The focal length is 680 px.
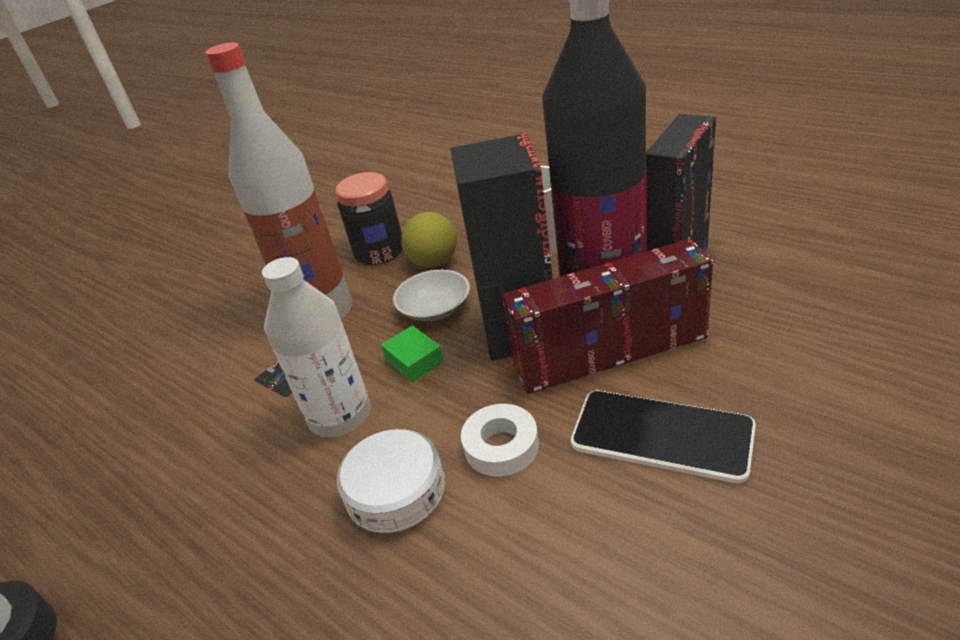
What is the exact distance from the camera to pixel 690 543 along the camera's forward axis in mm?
498

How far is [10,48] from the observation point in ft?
7.260

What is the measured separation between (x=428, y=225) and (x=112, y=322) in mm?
416

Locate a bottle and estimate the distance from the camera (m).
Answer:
(313, 352), 0.575 m

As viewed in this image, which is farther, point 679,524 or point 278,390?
point 278,390

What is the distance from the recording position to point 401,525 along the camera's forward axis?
53.6 centimetres

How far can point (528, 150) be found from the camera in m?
0.590

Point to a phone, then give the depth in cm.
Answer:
(666,435), 56.9 cm

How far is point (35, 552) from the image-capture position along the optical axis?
23.00 inches

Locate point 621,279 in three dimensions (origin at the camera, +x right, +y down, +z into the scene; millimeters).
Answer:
(125, -36, 604)

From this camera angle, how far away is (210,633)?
501 millimetres

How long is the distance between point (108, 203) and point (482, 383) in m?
0.818

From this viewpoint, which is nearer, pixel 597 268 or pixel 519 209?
pixel 519 209

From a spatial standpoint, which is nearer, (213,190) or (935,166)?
(935,166)

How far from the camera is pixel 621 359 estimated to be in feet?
2.124

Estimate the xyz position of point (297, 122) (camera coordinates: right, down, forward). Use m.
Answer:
(-0.345, -0.374, 1.292)

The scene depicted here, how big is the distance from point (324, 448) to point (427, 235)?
28.1cm

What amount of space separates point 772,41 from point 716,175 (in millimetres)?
516

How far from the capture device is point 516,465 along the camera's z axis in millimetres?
567
